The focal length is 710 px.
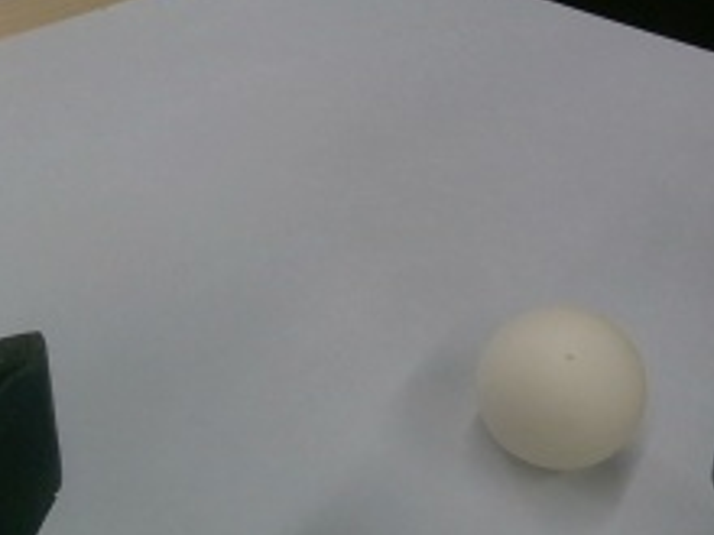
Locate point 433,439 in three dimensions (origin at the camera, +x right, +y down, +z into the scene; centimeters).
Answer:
(2.0, 4.5, 18.5)

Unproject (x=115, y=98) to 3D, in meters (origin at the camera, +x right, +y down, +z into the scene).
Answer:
(-0.104, -0.072, 0.301)

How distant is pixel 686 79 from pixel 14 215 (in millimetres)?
317

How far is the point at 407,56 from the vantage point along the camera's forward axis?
0.358m

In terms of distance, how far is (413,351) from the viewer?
20.8 centimetres

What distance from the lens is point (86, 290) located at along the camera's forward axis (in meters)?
0.213

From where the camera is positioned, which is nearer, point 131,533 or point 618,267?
point 131,533

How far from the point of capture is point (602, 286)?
23.9 cm

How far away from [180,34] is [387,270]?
19.5 centimetres

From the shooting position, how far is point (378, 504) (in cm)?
16.8

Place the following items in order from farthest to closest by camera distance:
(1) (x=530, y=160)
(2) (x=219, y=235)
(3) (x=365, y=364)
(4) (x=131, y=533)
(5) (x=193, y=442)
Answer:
(1) (x=530, y=160) > (2) (x=219, y=235) > (3) (x=365, y=364) > (5) (x=193, y=442) > (4) (x=131, y=533)

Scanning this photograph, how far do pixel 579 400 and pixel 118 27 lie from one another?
0.299 meters

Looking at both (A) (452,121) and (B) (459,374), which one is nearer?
(B) (459,374)

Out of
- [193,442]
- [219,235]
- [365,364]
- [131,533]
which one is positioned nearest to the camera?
[131,533]

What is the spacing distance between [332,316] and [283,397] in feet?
0.115

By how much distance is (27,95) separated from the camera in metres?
0.297

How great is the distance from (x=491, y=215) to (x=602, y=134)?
86 mm

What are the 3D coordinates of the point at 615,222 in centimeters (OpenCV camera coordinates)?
(9.4, -1.6, 26.7)

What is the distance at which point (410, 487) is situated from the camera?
0.566ft

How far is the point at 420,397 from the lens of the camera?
0.639 feet

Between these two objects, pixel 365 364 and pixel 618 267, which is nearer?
pixel 365 364

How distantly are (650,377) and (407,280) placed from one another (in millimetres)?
78

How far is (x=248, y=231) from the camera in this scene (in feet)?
0.794
